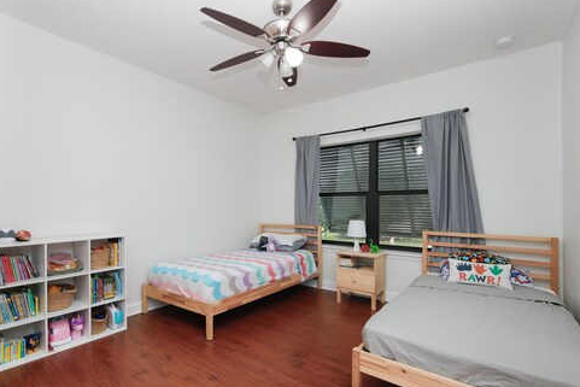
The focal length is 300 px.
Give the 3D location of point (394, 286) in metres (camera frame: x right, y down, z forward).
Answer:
(1.32, 1.20, 3.88)

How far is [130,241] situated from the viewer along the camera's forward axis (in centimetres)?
315

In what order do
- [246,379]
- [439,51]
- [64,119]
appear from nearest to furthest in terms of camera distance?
[246,379] → [64,119] → [439,51]

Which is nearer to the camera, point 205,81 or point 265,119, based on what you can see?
point 205,81

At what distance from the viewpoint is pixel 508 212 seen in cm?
331

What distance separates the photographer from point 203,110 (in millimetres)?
4101

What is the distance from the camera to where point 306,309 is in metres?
3.52

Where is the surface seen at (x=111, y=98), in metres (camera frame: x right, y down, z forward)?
(-1.89, -0.99, 3.07)

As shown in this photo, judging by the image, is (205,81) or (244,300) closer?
(244,300)

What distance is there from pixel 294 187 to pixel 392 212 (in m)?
1.47

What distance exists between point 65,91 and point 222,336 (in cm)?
275

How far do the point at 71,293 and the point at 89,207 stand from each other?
0.85 m

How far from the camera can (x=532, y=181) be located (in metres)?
3.23

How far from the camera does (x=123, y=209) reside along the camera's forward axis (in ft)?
10.2

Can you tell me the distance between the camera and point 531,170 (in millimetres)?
3245

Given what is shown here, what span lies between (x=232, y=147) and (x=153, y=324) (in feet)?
8.83

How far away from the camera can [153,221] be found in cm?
340

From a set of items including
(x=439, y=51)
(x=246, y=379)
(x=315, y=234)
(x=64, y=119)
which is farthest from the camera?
(x=315, y=234)

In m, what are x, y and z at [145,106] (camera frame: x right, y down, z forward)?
(-1.68, -0.99, 3.38)

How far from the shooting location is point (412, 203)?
13.0 ft

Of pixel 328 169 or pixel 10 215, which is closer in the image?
pixel 10 215

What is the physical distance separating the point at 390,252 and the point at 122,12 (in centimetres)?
377

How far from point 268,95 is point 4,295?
358 centimetres
